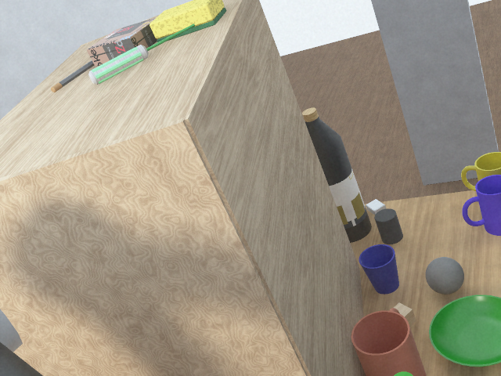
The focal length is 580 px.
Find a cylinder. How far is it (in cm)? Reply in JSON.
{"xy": [388, 226], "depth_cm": 121.3}
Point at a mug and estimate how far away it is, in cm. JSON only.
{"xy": [383, 339], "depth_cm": 96.0}
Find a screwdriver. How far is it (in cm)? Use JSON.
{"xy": [126, 60], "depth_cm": 71.9}
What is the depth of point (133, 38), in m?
0.77
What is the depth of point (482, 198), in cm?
111.0
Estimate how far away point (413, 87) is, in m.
2.69
